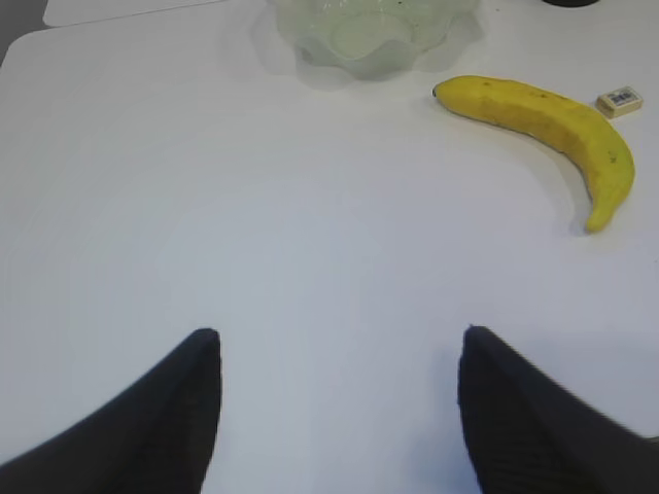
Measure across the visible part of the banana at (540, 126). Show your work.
Real size ≈ 15.8 cm
Edges: (484, 77), (624, 199)
Apparent size = √((624 - 484)² + (199 - 77)²) = 186 px
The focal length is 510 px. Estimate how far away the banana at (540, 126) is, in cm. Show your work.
Depth = focal length × real size / apparent size = 510 × 15.8 / 186 = 43.3 cm
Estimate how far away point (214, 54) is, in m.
0.57
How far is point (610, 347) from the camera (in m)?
0.34
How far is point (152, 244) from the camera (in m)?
0.42
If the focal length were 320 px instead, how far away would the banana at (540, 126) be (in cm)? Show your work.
Depth = focal length × real size / apparent size = 320 × 15.8 / 186 = 27.2 cm
